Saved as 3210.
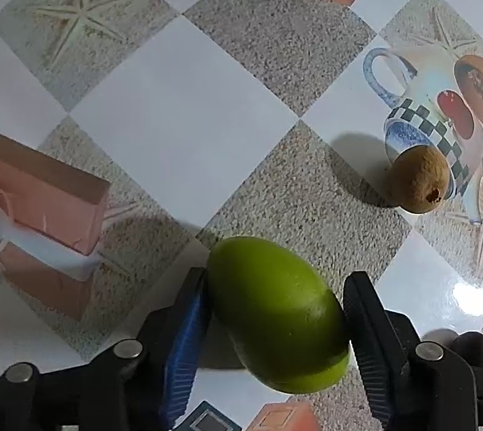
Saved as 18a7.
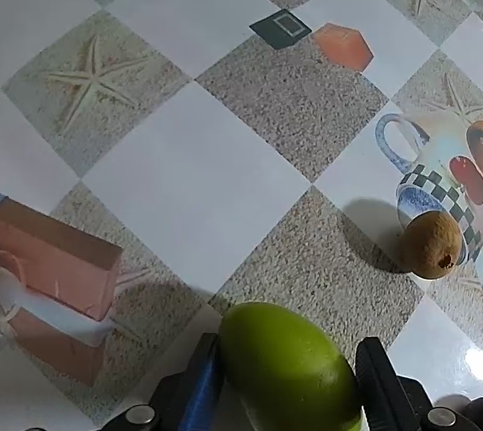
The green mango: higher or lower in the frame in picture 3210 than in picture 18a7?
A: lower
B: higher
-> B
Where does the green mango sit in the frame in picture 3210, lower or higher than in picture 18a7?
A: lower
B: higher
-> B
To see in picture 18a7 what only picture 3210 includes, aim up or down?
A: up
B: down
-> B
